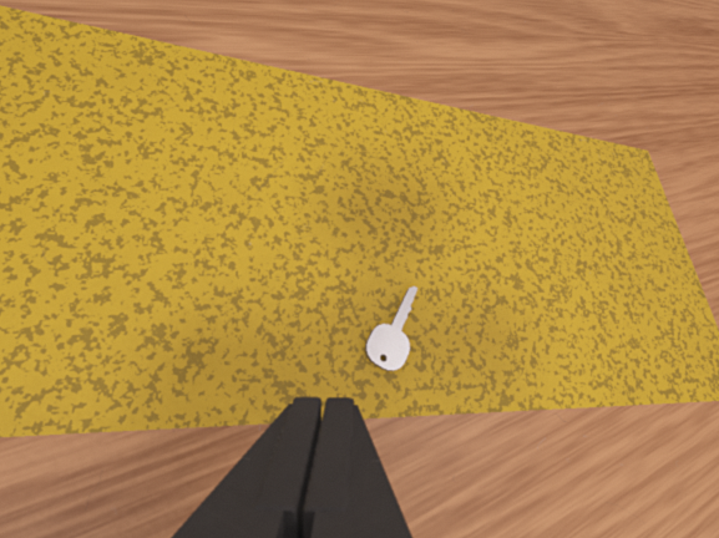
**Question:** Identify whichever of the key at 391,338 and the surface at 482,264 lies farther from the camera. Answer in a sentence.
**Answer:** Of the key at 391,338 and the surface at 482,264, the one farther from the camera is the surface at 482,264.

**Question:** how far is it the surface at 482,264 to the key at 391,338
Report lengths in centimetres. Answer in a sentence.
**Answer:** The key at 391,338 lies at a distance from the surface at 482,264 of about 8.2 cm.

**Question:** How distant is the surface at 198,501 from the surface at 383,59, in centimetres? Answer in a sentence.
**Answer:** The actual distance between the surface at 383,59 and the surface at 198,501 is close to 29.0 cm.

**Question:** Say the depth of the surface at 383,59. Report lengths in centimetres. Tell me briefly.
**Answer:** The scene depth at the surface at 383,59 is 27.9 cm.

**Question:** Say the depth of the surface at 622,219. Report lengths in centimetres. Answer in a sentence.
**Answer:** The picture puts the surface at 622,219 at a depth of 29.3 cm.

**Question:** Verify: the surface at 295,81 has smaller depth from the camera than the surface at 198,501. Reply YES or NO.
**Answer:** NO

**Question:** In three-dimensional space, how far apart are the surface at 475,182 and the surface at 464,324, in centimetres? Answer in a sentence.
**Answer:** From the surface at 475,182 to the surface at 464,324 it is 10.4 cm.

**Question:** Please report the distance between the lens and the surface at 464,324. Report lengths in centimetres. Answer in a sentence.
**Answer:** The surface at 464,324 lies at roughly 21.6 cm from the camera.

